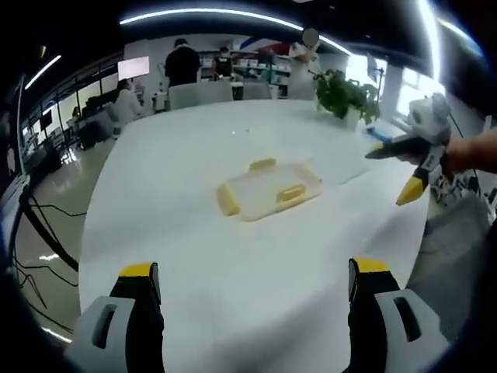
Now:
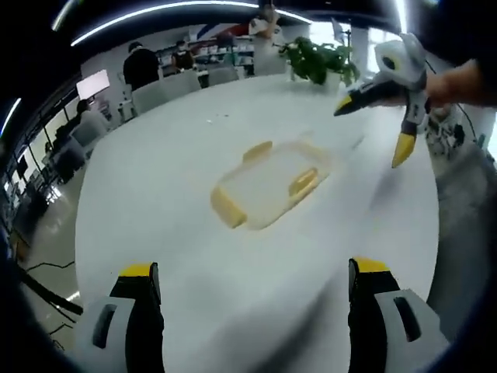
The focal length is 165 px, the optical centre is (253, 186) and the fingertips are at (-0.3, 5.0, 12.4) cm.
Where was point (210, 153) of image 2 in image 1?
[225, 157]
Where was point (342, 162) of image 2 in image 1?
[333, 188]
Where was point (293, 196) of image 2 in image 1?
[280, 203]
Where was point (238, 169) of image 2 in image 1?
[243, 174]
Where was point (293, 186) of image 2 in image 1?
[280, 195]
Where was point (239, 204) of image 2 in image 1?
[236, 200]
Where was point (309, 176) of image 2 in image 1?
[297, 190]
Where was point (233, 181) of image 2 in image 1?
[237, 182]
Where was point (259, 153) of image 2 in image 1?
[264, 166]
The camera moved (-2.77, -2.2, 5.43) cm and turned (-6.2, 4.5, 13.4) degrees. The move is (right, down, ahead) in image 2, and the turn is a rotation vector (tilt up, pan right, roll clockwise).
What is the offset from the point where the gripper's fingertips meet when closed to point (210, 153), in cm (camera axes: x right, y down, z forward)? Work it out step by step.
Match in image 1: (225, 157)
Lens distortion: small
Corrected for the turn = (225, 157) rotated by (6.2, -4.5, -13.4) degrees = (202, 147)
Parallax in x = 202 − 210 = -8 px, too small to triangulate
Depth ≈ 31.9 cm
Right of the camera ≈ -8.8 cm
Down from the camera ≈ -6.6 cm
From the fingertips = (right, down, depth) − fingertips = (-8.8, -6.6, 31.9) − (-0.3, 5.0, 12.4) = (-8.5, -11.6, 19.5) cm
Between the fingers? no
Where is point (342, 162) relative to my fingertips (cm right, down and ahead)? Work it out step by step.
Match in image 1: (333, 188)
Lens distortion: too large to triangulate
Depth ≈ 27.0 cm
Right of the camera ≈ 16.2 cm
Down from the camera ≈ -4.3 cm
From the fingertips = (right, down, depth) − fingertips = (16.2, -4.3, 27.0) − (-0.3, 5.0, 12.4) = (16.5, -9.3, 14.6) cm
Between the fingers? no
